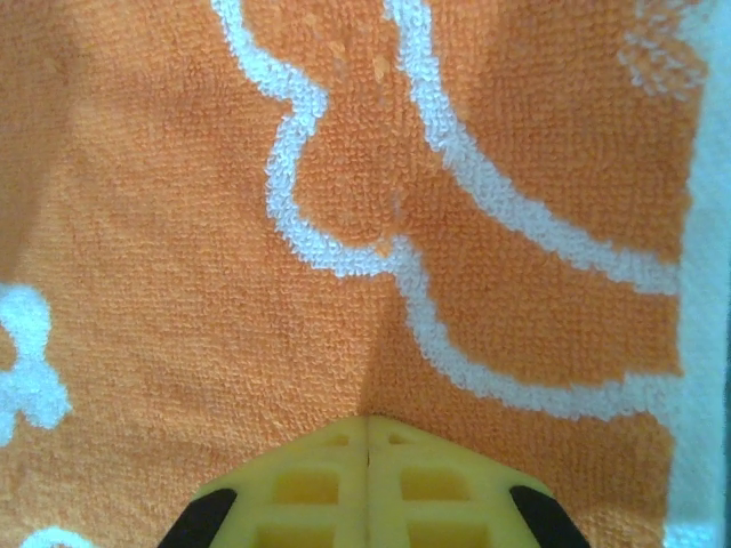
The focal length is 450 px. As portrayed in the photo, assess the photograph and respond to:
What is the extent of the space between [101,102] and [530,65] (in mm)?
98

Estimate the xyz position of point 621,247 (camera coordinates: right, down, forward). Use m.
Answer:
(0.043, -0.004, 0.077)

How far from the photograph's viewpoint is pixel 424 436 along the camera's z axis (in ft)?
0.263

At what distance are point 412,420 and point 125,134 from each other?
93mm

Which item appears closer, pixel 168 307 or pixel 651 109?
pixel 651 109

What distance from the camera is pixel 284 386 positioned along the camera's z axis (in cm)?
10.0

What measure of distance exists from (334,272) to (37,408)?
0.324 feet

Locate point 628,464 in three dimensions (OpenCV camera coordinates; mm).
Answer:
(47, 35, 80)

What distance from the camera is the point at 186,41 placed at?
9.7cm

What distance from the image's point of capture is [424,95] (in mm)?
84

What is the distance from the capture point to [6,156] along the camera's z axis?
118 mm

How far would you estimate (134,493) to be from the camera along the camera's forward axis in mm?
117

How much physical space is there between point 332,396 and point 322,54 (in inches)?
2.79

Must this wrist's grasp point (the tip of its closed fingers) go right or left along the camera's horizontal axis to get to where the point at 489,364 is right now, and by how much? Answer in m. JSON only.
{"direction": "right", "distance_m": 0.022}

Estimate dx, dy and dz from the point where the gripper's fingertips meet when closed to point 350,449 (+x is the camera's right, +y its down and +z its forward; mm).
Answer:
(-4, -5, -17)

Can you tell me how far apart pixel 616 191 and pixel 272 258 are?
0.223 ft

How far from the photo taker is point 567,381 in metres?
0.081

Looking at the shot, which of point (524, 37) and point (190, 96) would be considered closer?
point (524, 37)

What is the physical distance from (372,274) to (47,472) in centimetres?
11.4

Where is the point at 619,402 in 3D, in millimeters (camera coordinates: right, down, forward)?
(45, 24, 79)

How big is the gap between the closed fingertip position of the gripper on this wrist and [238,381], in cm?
3.4

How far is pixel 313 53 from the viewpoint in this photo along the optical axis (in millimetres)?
89

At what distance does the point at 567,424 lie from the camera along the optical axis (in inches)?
3.23

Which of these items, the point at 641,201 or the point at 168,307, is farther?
the point at 168,307

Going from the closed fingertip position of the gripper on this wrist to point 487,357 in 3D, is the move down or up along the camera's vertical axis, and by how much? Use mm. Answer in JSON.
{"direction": "up", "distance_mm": 18}
